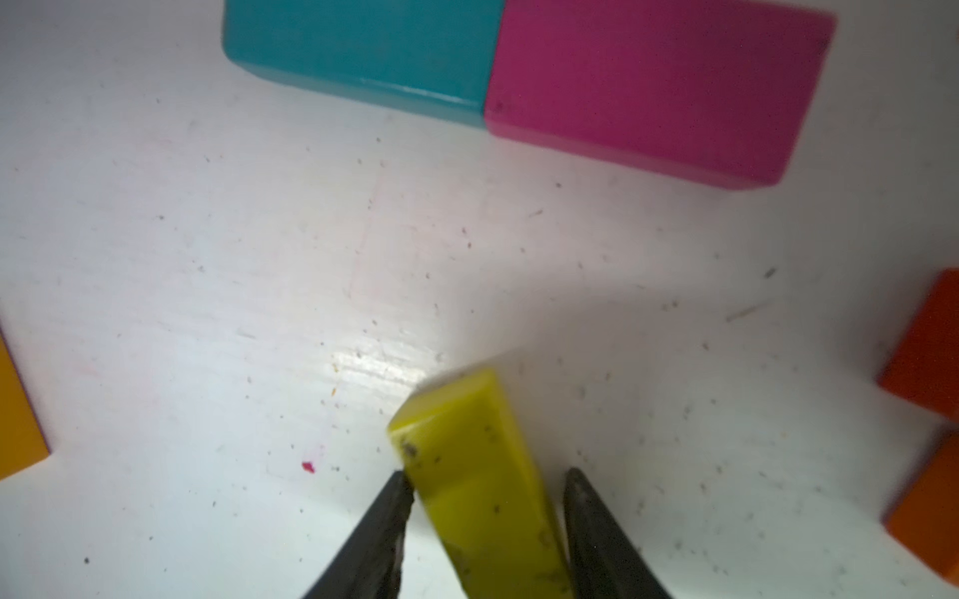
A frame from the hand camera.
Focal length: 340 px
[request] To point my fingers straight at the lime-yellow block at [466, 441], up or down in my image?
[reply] up
